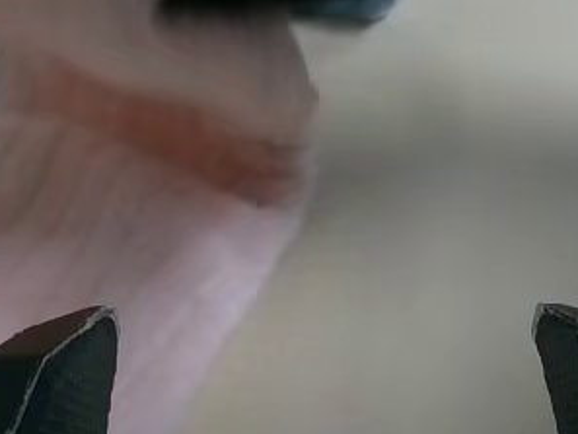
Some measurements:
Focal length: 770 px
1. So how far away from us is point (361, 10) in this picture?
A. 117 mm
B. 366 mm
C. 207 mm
B.
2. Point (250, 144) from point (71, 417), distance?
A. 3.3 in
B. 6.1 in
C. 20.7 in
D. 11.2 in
B.
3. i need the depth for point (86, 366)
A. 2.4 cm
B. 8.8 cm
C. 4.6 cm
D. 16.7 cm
B.
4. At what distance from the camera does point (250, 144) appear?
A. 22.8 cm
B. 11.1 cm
A.
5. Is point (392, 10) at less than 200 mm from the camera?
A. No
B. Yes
A.
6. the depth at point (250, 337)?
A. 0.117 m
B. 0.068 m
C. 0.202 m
C.
